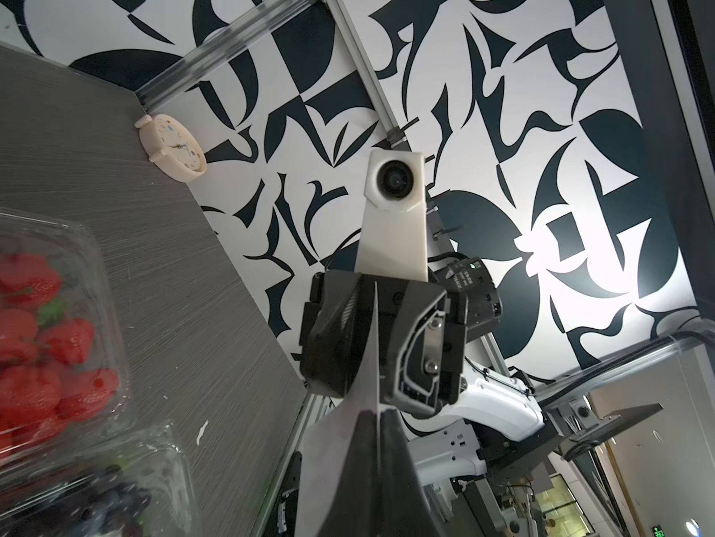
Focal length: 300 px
The depth of the spot at (347, 461) is 7.3 cm.
From the lens, the spot at (339, 499) is about 6.4 cm away.
From the viewpoint of this photo, the spot at (115, 177) is 49.6 cm away.
For the spot at (622, 321) versus the spot at (168, 149), the deeper object is the spot at (622, 321).
The straight-line distance between the spot at (115, 177) and the spot at (635, 120) is 98.3 cm.
